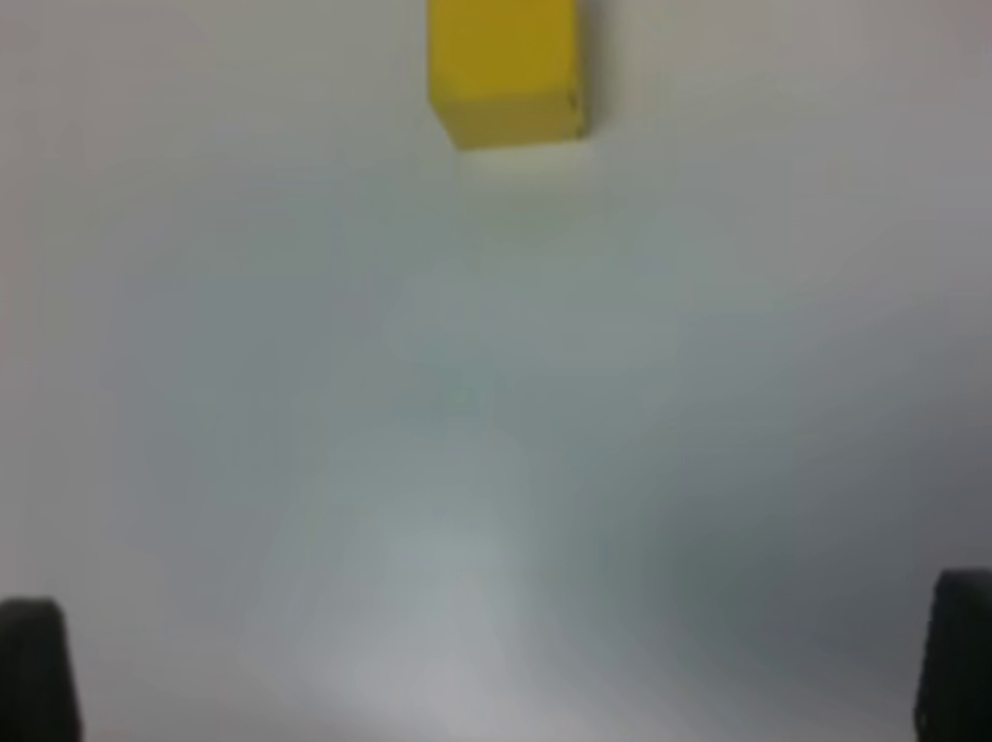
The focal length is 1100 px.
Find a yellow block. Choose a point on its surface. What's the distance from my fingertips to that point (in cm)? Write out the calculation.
Where the fingertips would meet: at (472, 636), depth: about 12.0 cm
Yellow block: at (505, 46), depth: about 28.2 cm
Forward = object depth - fingertip depth = 28.2 - 12.0 = 16.2 cm
Right of the fingertips: about 1.2 cm
Down from the fingertips: about -11.1 cm
Total distance = sqrt(forward^2 + right^2 + down^2) = sqrt(16.2^2 + 1.2^2 + (-11.1)^2) = 19.7 cm
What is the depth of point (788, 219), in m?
0.308
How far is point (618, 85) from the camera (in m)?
0.325
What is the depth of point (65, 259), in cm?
34.5
